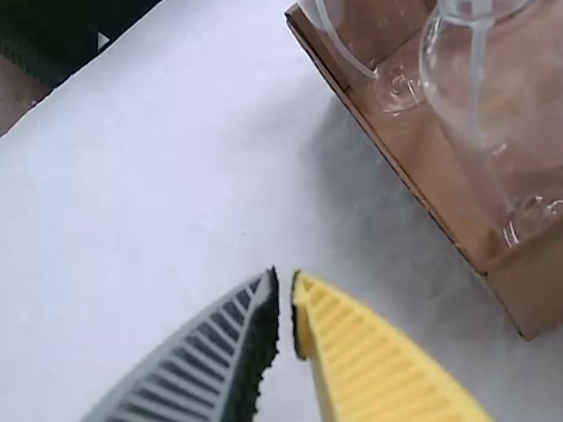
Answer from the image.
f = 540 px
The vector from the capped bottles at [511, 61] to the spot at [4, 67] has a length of 77cm.
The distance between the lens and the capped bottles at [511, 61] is 10cm.
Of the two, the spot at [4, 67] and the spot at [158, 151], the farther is the spot at [4, 67].
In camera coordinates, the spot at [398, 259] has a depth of 18cm.
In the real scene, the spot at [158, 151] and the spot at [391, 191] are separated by 13cm, point to point.
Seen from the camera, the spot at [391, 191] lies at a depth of 20cm.
